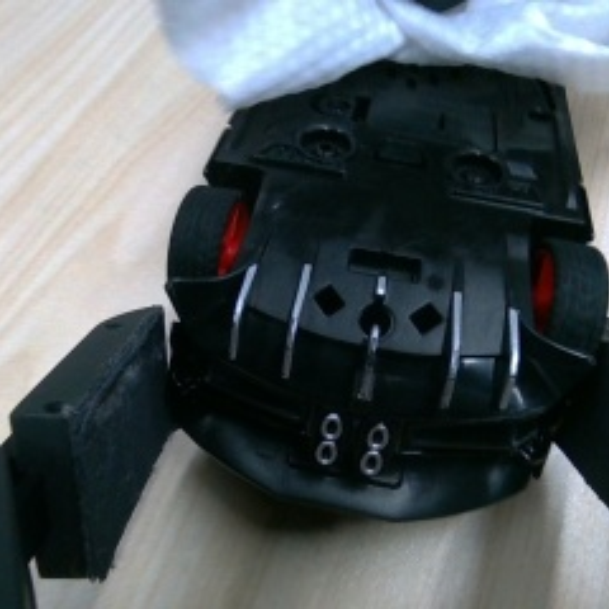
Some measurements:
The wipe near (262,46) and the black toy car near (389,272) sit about 57 mm from each other.
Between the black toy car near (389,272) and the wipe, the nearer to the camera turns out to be the black toy car.
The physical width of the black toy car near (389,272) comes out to 62 mm.
